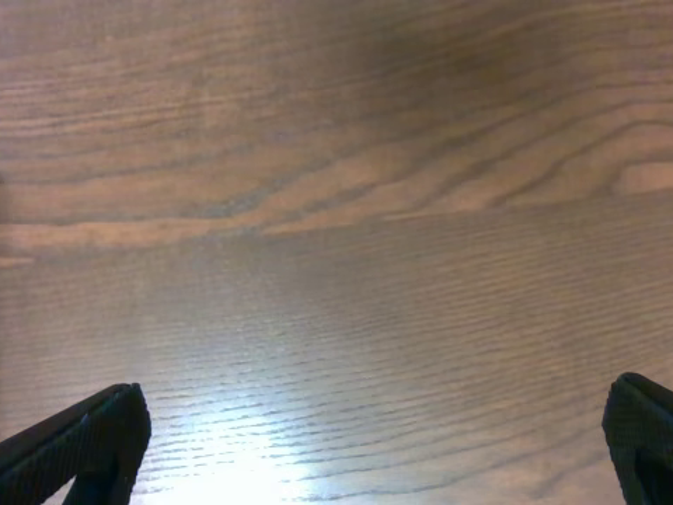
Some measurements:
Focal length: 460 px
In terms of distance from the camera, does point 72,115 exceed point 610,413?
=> yes
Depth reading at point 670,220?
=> Somewhere near 0.27 m.
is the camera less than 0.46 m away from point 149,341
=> yes
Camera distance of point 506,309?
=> About 0.27 m from the camera.
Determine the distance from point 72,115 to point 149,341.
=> Straight line: 0.15 m.
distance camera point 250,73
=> About 0.29 m.
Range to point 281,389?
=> Somewhere near 0.28 m.
